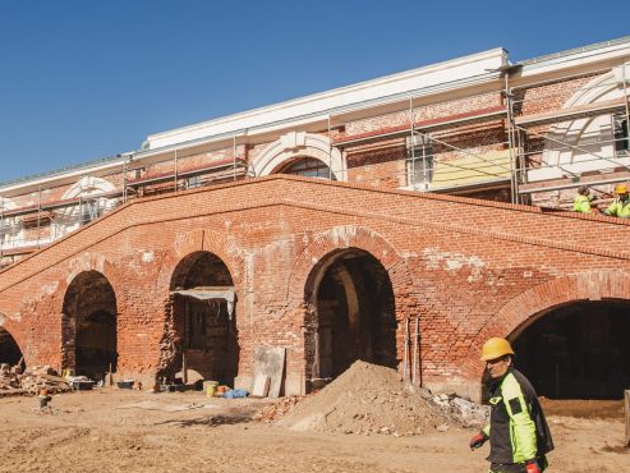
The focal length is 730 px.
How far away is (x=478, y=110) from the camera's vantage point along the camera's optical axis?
2078 cm

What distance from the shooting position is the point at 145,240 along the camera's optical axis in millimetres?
20409

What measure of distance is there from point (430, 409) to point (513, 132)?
9.01 metres

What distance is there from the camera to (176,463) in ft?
33.8

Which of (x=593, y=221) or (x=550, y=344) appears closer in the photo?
(x=593, y=221)

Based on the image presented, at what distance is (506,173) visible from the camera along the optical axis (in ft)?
64.8

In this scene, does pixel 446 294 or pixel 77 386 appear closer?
pixel 446 294

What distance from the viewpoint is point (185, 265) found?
65.6ft

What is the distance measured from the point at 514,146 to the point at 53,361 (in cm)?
1445

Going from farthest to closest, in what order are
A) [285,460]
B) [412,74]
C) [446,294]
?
[412,74]
[446,294]
[285,460]

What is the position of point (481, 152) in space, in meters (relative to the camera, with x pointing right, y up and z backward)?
(4.49, 2.31, -20.80)

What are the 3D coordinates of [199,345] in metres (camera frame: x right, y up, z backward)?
(-3.38, -3.19, -21.23)

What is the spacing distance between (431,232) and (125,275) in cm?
912

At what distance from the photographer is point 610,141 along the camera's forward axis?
19104 millimetres

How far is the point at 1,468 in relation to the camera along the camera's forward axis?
32.4ft

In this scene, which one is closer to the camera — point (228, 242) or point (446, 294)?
point (446, 294)

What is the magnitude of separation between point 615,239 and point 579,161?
549 cm

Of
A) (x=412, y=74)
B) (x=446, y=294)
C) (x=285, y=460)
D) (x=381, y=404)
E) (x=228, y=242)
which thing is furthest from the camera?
(x=412, y=74)

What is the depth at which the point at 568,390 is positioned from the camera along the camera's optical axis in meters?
18.4

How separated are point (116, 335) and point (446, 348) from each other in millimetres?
11428

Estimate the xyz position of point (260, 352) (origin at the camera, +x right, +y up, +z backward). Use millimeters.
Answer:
(-1372, -2814, -17900)

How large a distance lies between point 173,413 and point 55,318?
7.94 meters

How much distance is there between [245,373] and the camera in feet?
58.5
